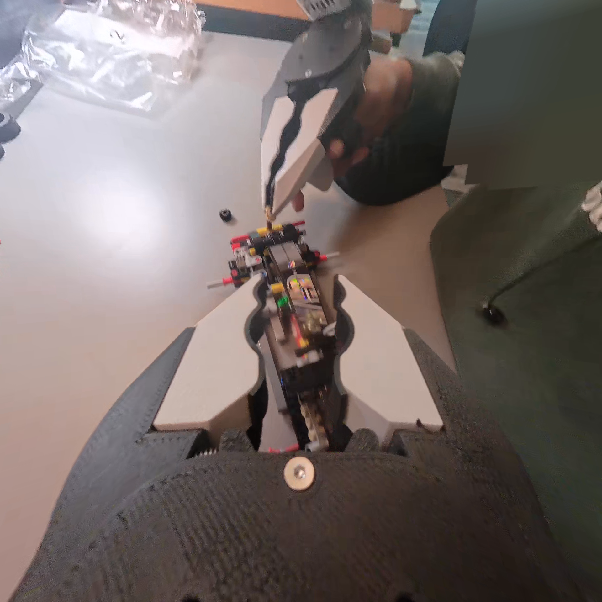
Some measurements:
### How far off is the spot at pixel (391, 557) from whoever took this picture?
Around 1.6 in.

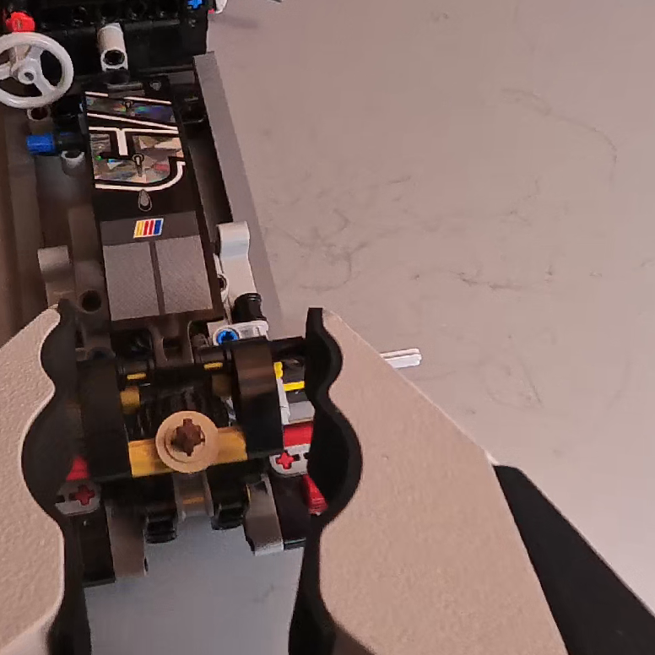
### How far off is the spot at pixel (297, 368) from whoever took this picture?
Around 6.7 in.

